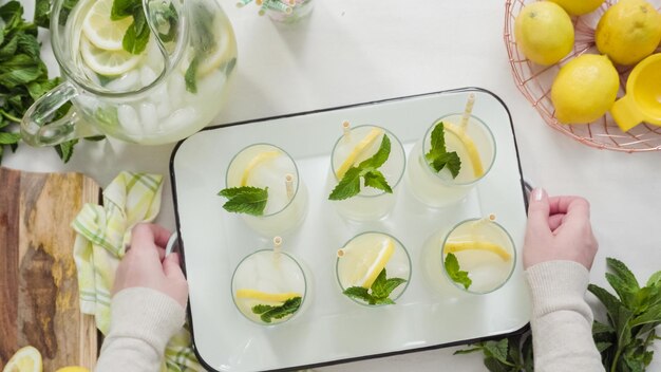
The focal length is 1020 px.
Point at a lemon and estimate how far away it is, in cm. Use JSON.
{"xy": [584, 89], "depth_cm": 104.2}
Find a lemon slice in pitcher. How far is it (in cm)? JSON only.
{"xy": [107, 59], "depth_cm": 96.4}
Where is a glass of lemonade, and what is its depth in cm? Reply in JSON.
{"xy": [358, 153], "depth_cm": 101.0}
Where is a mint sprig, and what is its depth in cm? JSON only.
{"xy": [365, 174], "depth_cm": 98.5}
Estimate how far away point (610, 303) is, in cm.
105.9
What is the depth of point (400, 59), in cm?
112.0
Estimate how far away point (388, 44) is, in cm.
112.4
